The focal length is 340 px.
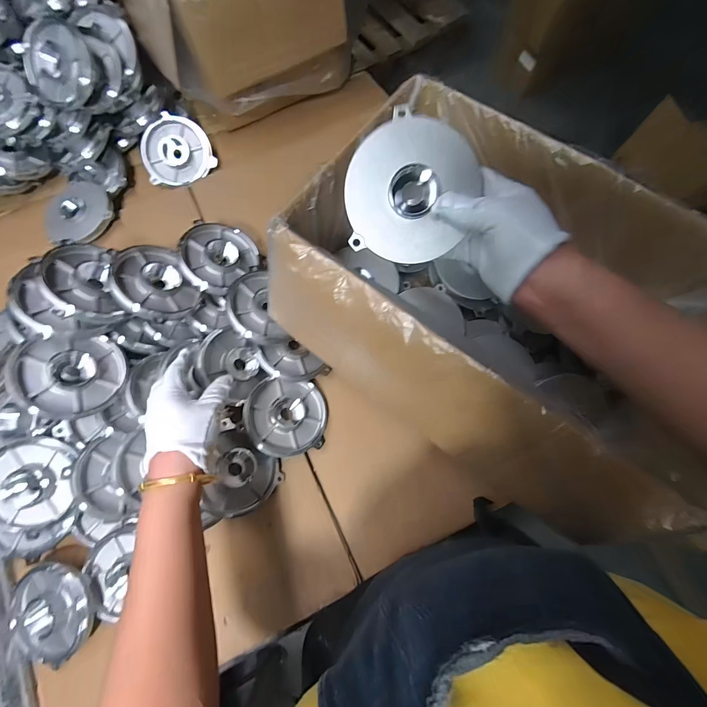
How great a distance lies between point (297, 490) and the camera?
0.471 meters

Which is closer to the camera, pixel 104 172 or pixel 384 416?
pixel 384 416

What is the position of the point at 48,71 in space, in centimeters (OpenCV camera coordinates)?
(-47.2, -43.6, 52.3)

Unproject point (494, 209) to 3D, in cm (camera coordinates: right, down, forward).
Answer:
(10.3, -10.5, 24.7)

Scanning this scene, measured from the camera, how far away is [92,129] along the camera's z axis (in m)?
0.584

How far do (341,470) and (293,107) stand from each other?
68.2 cm

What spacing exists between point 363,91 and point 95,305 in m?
0.625

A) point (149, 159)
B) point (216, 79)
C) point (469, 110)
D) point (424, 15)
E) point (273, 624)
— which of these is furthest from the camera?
point (424, 15)

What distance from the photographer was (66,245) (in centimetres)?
42.9

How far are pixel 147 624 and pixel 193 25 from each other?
714 mm

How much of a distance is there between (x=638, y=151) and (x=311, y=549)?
150.1 cm

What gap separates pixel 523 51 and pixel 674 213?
7.093 ft

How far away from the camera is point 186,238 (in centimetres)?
47.7

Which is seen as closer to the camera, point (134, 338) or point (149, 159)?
point (134, 338)

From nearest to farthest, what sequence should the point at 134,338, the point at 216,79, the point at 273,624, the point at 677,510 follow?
the point at 677,510 → the point at 273,624 → the point at 134,338 → the point at 216,79

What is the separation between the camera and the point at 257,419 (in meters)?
0.461

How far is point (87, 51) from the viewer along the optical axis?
50.1 centimetres

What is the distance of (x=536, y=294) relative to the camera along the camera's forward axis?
0.250 metres

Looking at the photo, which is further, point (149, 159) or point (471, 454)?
point (149, 159)

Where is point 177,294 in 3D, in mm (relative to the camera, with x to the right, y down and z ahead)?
(-242, -81, 467)

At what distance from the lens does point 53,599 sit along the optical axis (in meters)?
0.417

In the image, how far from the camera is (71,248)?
0.427 meters

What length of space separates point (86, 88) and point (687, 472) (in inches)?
34.72
